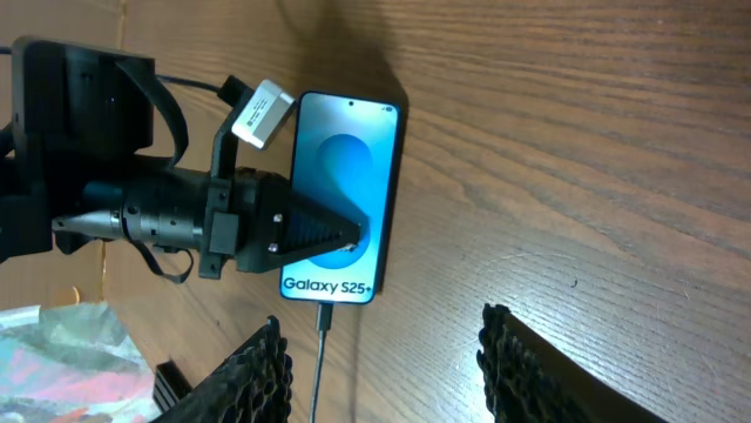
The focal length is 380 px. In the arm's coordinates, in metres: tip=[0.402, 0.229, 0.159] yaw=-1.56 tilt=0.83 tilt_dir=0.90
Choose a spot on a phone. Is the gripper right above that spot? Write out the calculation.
Phone: pixel (345, 158)
Going straight down, the gripper lands at: (555, 283)
Error right in the image ≈ -0.128 m
Error up in the image ≈ 0.082 m
Image right, in the arm's axes = (cos(yaw), sin(yaw)) = (cos(-1.56), sin(-1.56)) = (0.011, -1.000)
Image up, in the arm's axes = (-sin(yaw), cos(yaw)) = (1.000, 0.011)
Move = error right · image right + error up · image up = -0.128 · (0.011, -1.000) + 0.082 · (1.000, 0.011) = (0.081, 0.129) m
New position = tip + move = (0.402, 0.229) + (0.081, 0.129) = (0.483, 0.358) m
Distance to move = √(0.081² + 0.129²) = 0.152 m
Lined up (within 0.02 m)? 0.152 ≥ 0.02, so no
